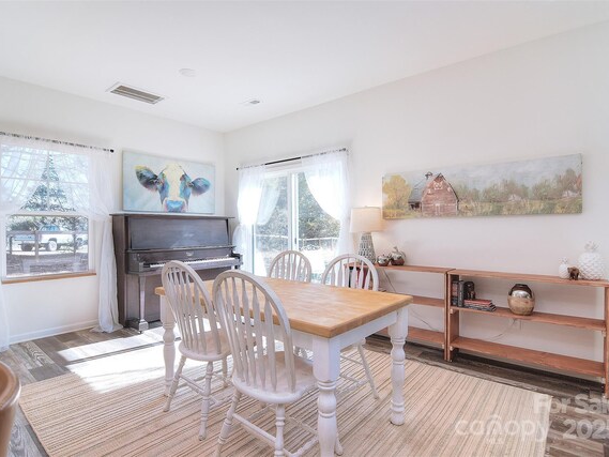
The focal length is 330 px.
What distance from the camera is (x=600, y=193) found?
249cm

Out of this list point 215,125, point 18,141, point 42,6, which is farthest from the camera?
point 215,125

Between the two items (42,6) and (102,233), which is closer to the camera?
(42,6)

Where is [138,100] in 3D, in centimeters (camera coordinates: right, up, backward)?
(-197, 152, -393)

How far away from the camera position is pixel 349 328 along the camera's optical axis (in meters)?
1.51

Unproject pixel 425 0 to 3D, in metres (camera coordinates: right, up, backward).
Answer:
(0.81, 1.54, -2.25)

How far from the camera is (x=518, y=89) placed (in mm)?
2796

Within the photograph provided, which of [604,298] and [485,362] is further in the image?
[485,362]

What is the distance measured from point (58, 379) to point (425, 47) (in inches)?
158

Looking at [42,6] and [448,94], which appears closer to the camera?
[42,6]

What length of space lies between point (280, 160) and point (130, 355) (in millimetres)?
2826

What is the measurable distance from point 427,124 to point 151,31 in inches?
100

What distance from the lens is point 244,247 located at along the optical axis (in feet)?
16.3

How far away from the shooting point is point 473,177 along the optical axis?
299cm

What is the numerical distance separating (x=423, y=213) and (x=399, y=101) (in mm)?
1200

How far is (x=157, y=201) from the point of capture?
4402mm

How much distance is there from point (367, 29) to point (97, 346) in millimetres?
3762

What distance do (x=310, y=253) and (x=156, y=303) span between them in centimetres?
200

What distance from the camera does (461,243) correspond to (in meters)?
3.08

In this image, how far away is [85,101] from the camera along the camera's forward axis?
12.5ft

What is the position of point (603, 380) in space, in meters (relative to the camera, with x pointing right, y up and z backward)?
(2.17, -1.10, -2.43)

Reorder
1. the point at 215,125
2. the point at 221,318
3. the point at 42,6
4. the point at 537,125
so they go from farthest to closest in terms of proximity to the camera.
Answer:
1. the point at 215,125
2. the point at 537,125
3. the point at 42,6
4. the point at 221,318

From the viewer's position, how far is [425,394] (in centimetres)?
232
